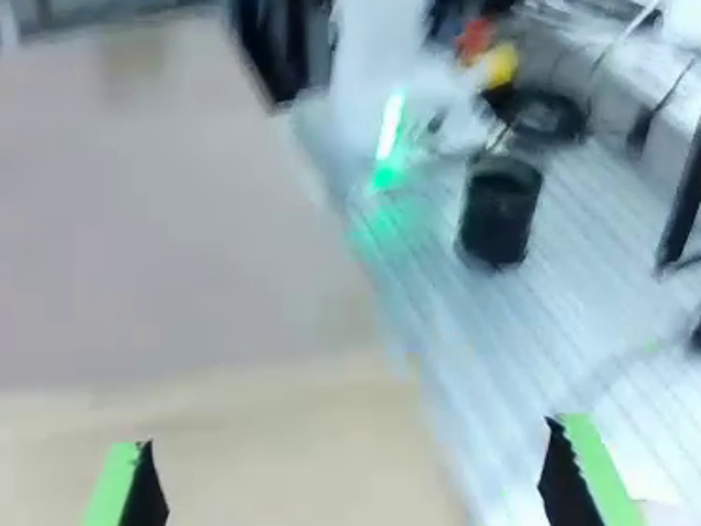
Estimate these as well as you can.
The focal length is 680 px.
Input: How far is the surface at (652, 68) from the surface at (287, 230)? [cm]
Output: That's roughly 60.9 cm.
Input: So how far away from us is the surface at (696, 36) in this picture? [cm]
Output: 93.2 cm from the camera.
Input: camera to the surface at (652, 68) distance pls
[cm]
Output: Looks like 84.3 cm.
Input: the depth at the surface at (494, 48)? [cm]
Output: Around 92.6 cm.
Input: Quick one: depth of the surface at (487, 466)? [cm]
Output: About 52.9 cm from the camera.
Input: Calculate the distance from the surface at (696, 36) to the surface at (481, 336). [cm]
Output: Around 66.0 cm.
